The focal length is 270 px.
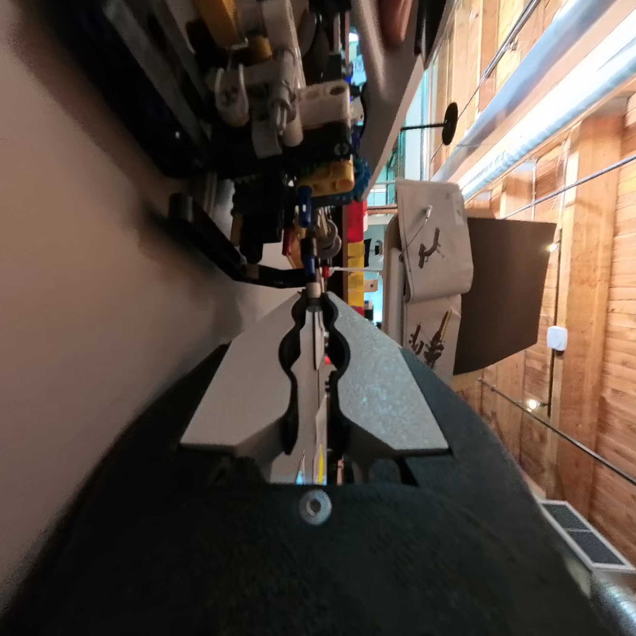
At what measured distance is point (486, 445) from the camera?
65 millimetres

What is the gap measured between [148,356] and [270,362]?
3.5 centimetres

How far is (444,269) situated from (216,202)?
1.303ft

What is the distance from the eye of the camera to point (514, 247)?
1.747ft

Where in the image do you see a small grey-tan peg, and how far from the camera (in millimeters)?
[313,290], 129 millimeters

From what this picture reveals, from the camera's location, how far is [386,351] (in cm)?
9.3

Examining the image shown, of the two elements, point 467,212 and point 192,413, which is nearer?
point 192,413

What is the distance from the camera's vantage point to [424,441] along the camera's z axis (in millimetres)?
65

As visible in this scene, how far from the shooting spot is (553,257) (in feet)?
11.97

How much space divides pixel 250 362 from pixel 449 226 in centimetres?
45.1

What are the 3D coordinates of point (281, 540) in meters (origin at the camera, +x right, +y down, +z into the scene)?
(-0.006, 0.037, 0.046)

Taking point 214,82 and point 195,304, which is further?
point 195,304

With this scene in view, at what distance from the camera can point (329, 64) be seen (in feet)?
0.43

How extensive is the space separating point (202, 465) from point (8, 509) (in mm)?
30

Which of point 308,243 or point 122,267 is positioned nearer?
point 122,267

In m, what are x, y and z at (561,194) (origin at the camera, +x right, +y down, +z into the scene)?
(3.017, -1.519, 3.421)

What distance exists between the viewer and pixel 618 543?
277.7 centimetres

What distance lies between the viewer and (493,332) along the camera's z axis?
21.76 inches
